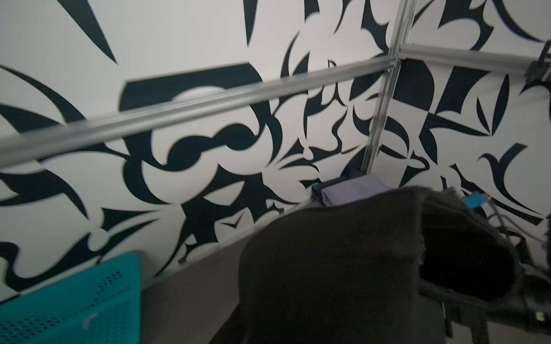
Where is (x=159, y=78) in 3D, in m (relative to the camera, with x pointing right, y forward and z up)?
(-0.212, 0.375, 0.162)

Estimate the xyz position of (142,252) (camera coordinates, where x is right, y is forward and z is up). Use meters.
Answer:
(-0.343, 0.543, -0.195)

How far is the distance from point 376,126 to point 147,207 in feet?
2.559

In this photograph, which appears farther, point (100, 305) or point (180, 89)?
point (100, 305)

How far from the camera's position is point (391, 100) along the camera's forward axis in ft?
2.275

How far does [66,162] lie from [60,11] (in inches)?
8.82

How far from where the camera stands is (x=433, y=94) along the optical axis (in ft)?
1.868

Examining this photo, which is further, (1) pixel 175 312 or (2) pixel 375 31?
(2) pixel 375 31

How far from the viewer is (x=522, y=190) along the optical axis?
1.533 feet

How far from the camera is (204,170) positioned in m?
0.521

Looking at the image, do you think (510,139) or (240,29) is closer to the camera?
(240,29)

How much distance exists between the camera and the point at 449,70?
51.8 cm

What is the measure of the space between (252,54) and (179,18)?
0.471 feet

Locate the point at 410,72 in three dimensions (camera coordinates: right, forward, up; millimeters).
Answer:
(425, 607, 293)

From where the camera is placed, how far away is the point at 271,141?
22.81 inches

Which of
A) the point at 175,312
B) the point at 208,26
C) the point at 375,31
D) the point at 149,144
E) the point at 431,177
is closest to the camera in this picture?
the point at 208,26

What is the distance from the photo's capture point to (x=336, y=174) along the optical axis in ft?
2.640

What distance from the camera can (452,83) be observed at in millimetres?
522

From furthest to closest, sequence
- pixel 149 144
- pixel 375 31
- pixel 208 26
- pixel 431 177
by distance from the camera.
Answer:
pixel 431 177
pixel 375 31
pixel 149 144
pixel 208 26

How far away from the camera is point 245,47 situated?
0.418 meters

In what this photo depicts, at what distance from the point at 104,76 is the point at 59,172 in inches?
7.39

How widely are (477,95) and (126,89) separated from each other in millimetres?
787

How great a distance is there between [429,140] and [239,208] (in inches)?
25.12
